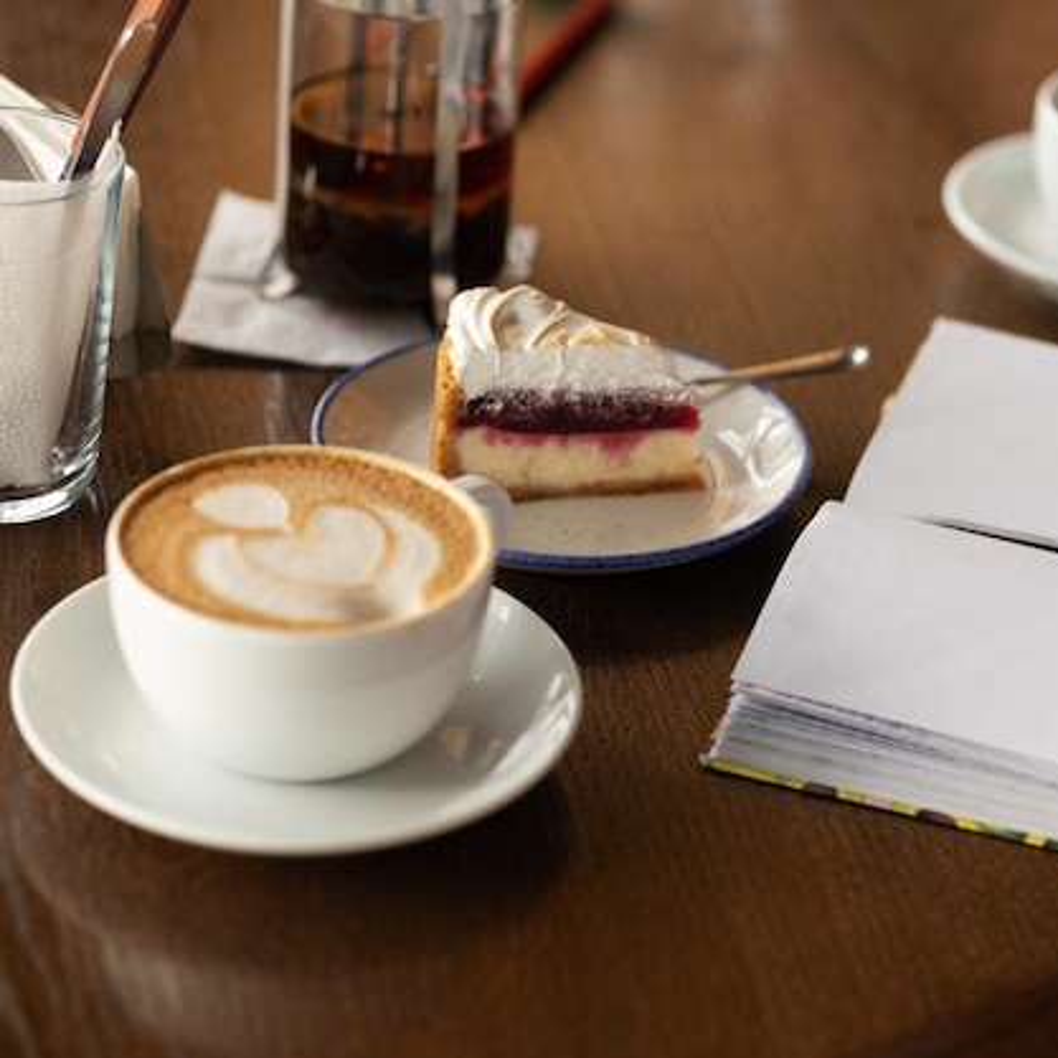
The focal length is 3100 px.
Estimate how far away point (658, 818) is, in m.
0.890
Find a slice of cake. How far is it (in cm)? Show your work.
Pixel: (559, 402)
Edge pixels: (437, 359), (698, 450)
Apparent size = sqrt((698 - 437)^2 + (450 - 359)^2) = 276 px
Real size ≈ 9.1 cm
Depth = focal length * real size / apparent size = 3100 * 9.1 / 276 = 102.2 cm
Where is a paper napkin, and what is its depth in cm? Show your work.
Pixel: (293, 315)
Edge pixels: (189, 290), (526, 277)
Apparent size = sqrt((526 - 189)^2 + (290 - 277)^2) = 337 px
Real size ≈ 12.4 cm
Depth = focal length * real size / apparent size = 3100 * 12.4 / 337 = 114.1 cm
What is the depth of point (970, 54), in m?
1.469
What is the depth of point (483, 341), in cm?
100.8
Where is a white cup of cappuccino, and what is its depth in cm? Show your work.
Pixel: (303, 602)
Edge pixels: (115, 622), (490, 587)
Apparent size = sqrt((490 - 115)^2 + (622 - 587)^2) = 377 px
Real size ≈ 10.2 cm
Depth = focal length * real size / apparent size = 3100 * 10.2 / 377 = 83.9 cm
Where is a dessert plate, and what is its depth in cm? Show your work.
Pixel: (600, 523)
Edge pixels: (310, 427), (797, 498)
Apparent size = sqrt((797 - 310)^2 + (498 - 427)^2) = 492 px
Real size ≈ 16.4 cm
Depth = focal length * real size / apparent size = 3100 * 16.4 / 492 = 103.3 cm
